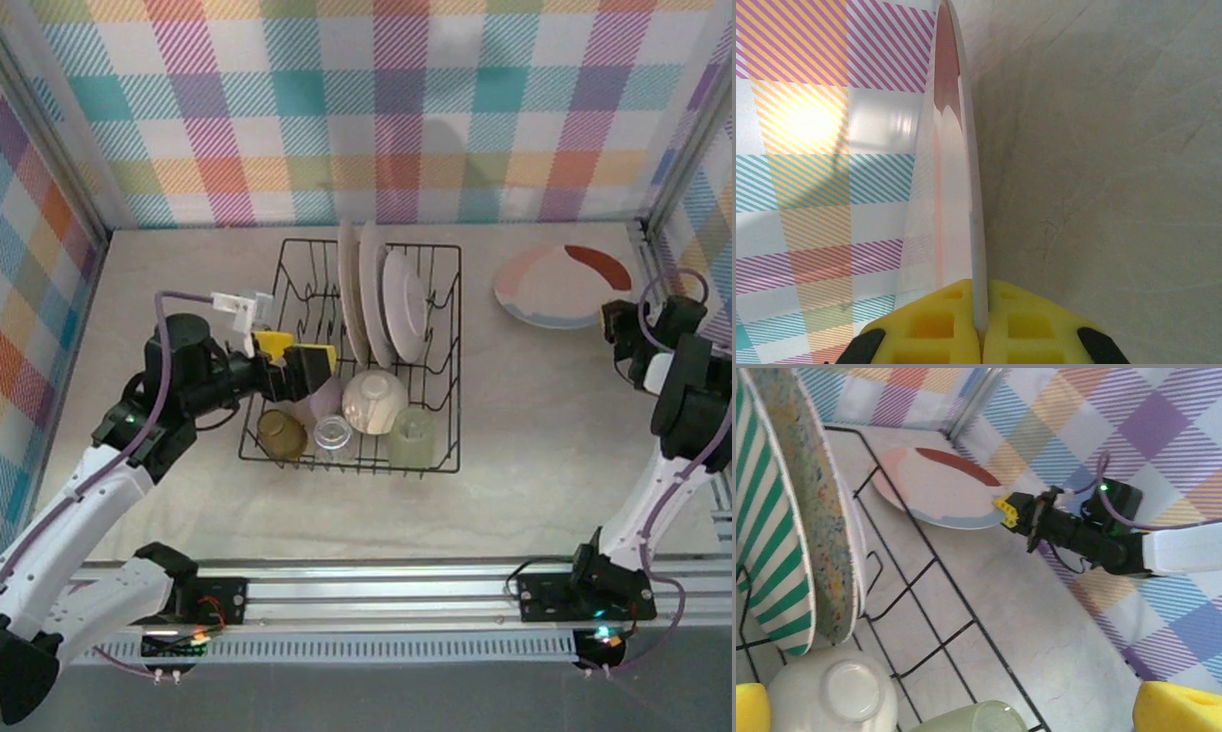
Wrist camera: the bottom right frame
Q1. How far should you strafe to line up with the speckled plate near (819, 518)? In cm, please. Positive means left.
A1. +9.7

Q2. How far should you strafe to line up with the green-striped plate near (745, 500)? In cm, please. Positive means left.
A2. +14.6

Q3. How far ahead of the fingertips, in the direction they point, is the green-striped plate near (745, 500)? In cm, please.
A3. 18.6

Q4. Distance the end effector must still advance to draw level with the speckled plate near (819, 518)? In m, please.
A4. 0.194

